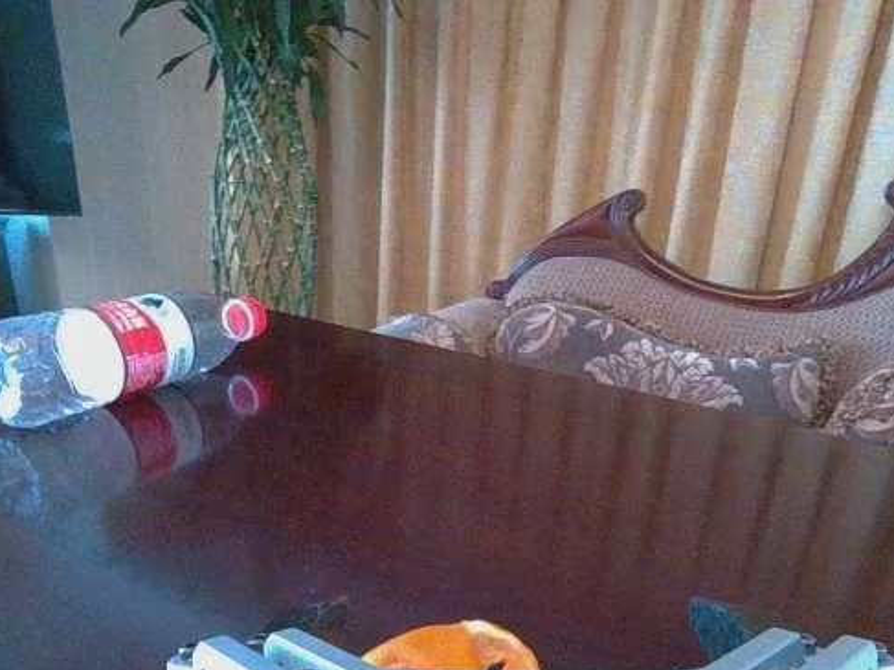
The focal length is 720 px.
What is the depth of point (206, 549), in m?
0.322
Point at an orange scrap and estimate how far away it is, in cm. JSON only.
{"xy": [450, 648], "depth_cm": 23.2}
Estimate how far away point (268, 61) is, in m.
1.838
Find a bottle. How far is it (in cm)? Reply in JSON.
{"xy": [109, 355], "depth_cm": 43.8}
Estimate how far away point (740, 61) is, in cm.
192.2
